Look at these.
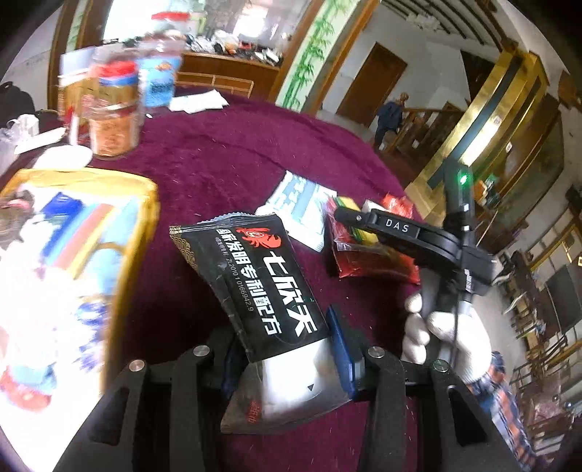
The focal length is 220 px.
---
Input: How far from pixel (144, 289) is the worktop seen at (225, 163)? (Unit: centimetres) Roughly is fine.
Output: 22 cm
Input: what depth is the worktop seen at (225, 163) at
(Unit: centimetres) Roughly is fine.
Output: 30 cm
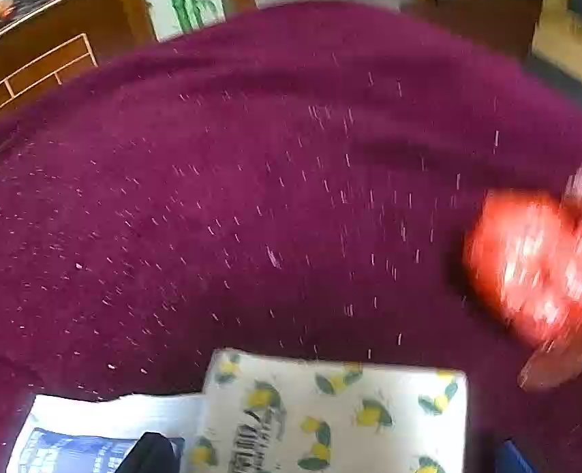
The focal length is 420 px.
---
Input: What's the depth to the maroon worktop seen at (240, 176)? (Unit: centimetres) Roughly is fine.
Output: 22 cm
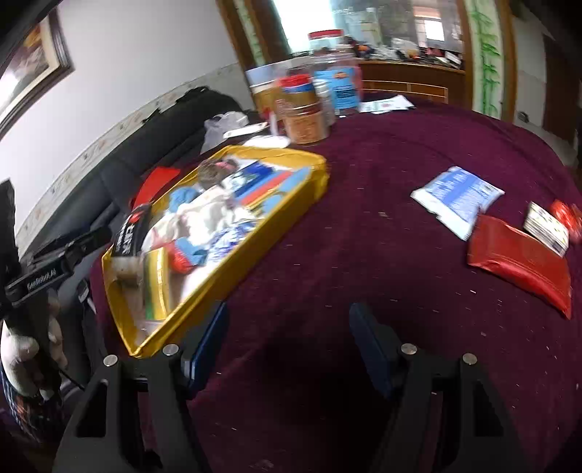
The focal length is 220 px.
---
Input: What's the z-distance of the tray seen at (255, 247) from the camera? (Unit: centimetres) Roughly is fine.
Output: 22 cm
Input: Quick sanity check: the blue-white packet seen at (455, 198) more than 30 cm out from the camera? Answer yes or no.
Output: No
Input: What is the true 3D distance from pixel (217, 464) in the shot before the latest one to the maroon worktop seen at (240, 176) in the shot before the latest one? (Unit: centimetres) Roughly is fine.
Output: 15 cm
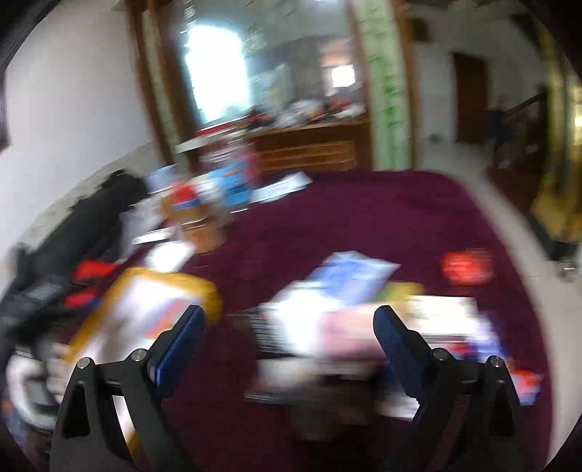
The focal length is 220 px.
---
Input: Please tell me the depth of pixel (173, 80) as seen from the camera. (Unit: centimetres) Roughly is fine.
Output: 109 cm
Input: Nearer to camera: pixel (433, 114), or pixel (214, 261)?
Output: Pixel (214, 261)
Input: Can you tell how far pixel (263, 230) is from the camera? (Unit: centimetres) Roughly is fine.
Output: 47 cm
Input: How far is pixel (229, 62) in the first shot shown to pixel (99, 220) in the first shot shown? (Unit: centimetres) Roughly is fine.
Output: 107 cm
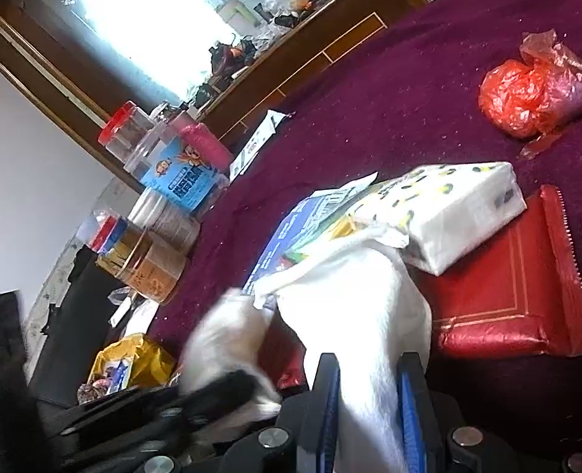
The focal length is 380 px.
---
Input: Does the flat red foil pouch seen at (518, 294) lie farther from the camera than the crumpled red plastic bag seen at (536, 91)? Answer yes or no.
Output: No
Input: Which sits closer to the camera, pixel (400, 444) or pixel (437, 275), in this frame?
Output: Pixel (400, 444)
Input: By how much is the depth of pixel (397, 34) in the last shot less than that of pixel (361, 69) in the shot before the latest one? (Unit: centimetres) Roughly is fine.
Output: 33 cm
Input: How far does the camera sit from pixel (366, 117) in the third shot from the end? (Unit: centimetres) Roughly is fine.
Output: 44 cm
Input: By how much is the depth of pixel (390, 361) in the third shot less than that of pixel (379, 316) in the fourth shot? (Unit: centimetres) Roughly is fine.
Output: 3 cm
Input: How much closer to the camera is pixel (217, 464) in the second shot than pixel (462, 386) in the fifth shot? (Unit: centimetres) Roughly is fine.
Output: 3 cm
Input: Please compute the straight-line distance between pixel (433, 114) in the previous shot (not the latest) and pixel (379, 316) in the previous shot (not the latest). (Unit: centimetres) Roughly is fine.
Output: 463 cm
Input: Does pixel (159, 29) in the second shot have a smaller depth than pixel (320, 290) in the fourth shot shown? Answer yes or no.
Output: No
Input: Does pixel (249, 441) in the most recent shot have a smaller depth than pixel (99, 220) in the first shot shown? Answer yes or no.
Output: Yes
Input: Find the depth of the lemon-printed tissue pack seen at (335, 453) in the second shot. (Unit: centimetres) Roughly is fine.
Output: 10 cm
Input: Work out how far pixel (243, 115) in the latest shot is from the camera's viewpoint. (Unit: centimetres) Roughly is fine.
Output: 132 cm
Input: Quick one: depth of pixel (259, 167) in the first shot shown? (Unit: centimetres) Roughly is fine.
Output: 33 cm
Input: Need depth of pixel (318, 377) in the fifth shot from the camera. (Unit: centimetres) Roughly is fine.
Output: 10 cm
